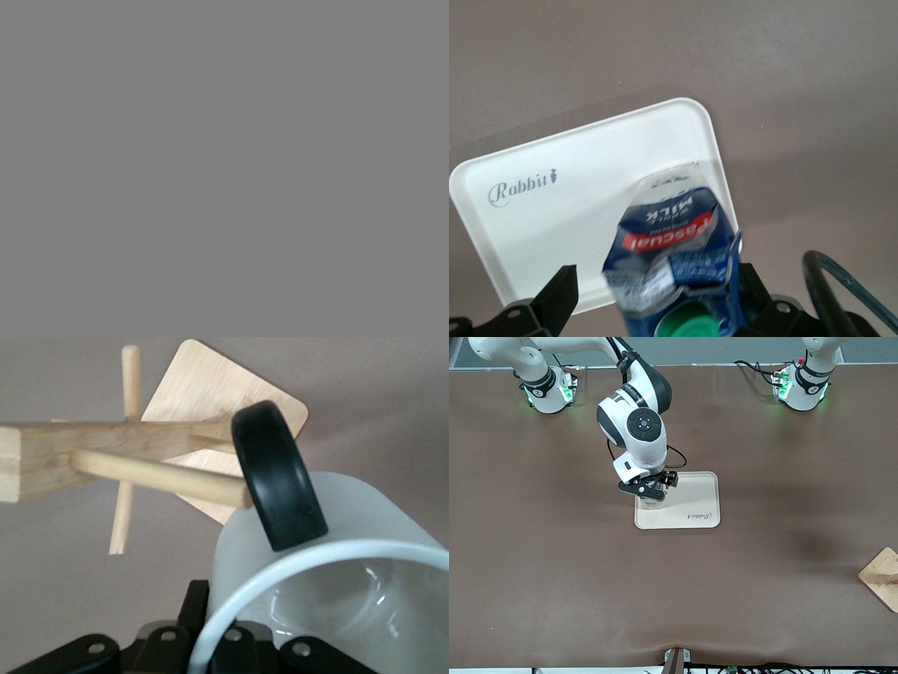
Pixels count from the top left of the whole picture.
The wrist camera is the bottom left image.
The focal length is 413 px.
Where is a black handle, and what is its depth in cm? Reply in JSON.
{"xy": [277, 475], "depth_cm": 10.8}
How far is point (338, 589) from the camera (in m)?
0.191
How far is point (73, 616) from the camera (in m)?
0.524
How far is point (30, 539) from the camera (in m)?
0.524
